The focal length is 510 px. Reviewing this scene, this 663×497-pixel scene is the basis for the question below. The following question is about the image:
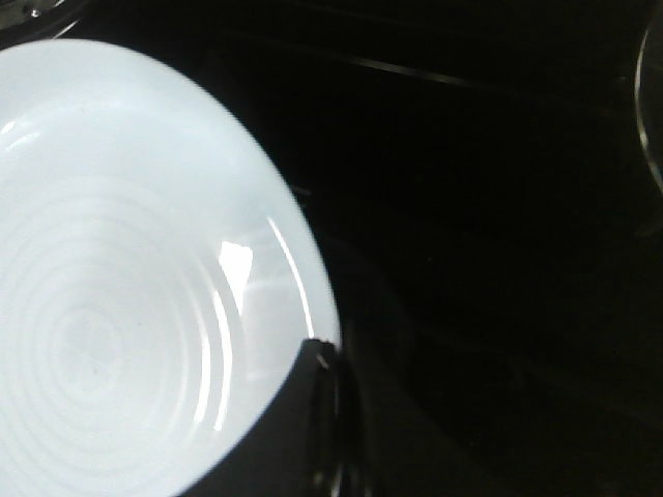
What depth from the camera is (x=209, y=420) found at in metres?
0.145

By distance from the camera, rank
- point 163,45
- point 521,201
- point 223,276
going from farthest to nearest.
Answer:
point 163,45 > point 521,201 > point 223,276

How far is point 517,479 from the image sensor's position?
170 millimetres

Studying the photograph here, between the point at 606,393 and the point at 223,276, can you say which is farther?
the point at 606,393

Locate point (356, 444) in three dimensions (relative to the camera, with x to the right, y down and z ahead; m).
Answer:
(0.005, 0.033, 0.082)

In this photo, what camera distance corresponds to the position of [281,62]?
0.760 feet

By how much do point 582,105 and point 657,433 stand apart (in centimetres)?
11.8

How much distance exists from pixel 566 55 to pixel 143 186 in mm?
167

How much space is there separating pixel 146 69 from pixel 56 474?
122 millimetres

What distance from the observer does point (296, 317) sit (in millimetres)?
137

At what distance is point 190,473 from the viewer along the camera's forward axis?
0.143 metres

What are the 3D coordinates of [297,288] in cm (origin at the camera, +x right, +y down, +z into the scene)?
(-0.8, 1.4, 13.8)

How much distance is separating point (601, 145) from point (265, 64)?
0.472 ft

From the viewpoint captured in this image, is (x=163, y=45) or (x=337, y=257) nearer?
(x=337, y=257)

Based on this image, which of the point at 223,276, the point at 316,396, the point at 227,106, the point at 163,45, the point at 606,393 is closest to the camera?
the point at 316,396

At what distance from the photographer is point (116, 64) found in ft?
0.490

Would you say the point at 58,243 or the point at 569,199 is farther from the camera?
the point at 569,199

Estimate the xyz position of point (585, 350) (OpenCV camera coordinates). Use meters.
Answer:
(0.088, 0.039, 0.175)

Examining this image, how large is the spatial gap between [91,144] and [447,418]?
0.486ft

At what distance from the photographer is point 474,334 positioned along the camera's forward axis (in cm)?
18.5

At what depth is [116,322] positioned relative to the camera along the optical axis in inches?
6.06

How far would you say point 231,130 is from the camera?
0.649ft

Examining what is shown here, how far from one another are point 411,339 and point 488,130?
87 millimetres
